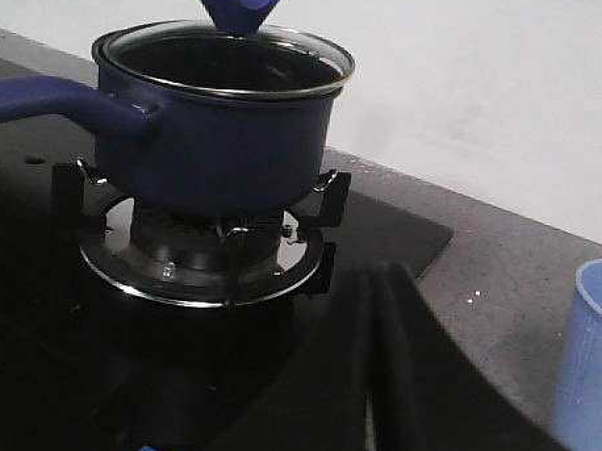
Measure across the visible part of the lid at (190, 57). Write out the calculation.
Physical size: about 16.5 cm
Edges: (98, 52), (354, 67)
Size in pixels = sqrt((354 - 98)^2 + (67 - 52)^2) = 256 px
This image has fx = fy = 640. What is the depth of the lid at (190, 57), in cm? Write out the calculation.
Depth = focal length * physical size / size in pixels = 640 * 16.5 / 256 = 41.2 cm
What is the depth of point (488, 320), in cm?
47.6
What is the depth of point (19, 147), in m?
0.58
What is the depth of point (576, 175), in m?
0.62
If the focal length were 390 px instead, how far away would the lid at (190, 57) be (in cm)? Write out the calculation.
Depth = focal length * physical size / size in pixels = 390 * 16.5 / 256 = 25.1 cm
